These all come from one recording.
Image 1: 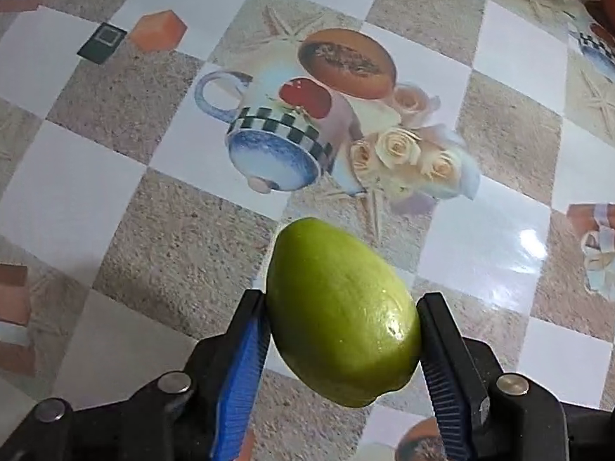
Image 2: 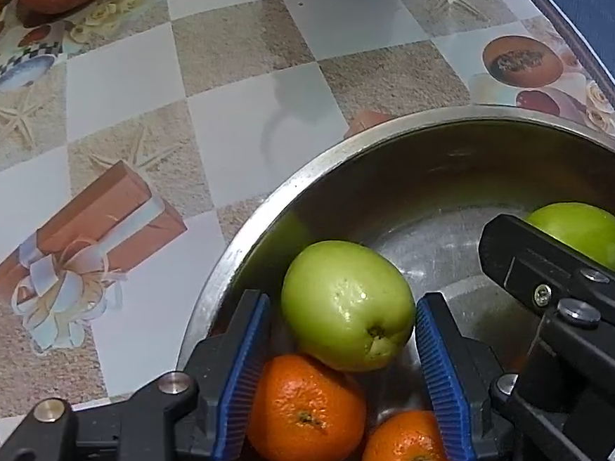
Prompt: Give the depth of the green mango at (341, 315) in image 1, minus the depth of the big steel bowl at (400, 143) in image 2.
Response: -6.0 cm

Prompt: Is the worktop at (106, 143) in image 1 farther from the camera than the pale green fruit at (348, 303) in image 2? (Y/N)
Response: Y

